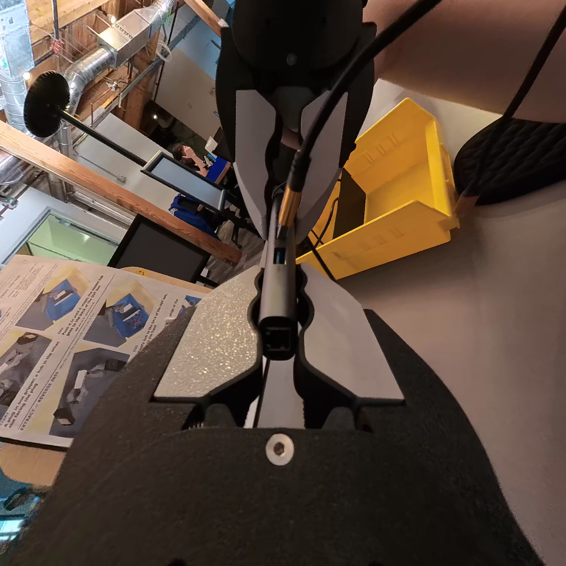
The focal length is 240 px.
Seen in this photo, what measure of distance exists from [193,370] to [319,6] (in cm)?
18.8

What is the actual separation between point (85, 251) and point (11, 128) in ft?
7.316

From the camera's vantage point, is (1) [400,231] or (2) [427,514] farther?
(1) [400,231]

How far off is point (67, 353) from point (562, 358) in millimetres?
606

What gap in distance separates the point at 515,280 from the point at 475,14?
0.223 m

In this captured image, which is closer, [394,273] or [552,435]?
[552,435]

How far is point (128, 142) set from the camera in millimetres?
4864

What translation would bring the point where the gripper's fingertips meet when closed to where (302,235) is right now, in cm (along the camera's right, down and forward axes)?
(1.4, -2.5, 2.4)

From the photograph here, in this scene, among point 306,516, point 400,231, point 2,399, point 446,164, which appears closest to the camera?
point 306,516

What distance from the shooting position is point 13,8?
1.808 m

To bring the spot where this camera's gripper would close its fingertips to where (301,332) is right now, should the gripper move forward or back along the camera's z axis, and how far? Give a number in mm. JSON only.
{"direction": "back", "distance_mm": 61}

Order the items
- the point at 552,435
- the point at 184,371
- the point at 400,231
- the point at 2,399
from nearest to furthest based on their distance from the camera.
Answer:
the point at 184,371 < the point at 552,435 < the point at 400,231 < the point at 2,399

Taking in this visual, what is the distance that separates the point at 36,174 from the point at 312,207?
4.796 meters

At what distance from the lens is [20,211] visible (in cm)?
309.4

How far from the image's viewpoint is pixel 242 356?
7.4 cm

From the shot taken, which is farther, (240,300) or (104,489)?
(240,300)

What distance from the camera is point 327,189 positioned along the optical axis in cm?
15.3

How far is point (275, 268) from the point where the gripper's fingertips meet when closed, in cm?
4.2

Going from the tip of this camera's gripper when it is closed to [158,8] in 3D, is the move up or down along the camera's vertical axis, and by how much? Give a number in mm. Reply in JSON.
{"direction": "up", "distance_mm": 4879}

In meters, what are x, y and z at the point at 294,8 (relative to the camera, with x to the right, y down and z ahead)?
(0.006, -0.149, 0.129)

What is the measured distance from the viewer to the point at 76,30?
3.556 metres

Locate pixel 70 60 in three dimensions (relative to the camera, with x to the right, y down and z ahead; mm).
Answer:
(-2849, -2987, 3185)

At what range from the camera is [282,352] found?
88 mm

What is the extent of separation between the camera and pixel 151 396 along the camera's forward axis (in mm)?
62

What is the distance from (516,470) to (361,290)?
9.86 inches

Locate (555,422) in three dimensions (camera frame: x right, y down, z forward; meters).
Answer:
(0.207, 0.106, 0.181)

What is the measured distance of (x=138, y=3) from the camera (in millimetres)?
4303
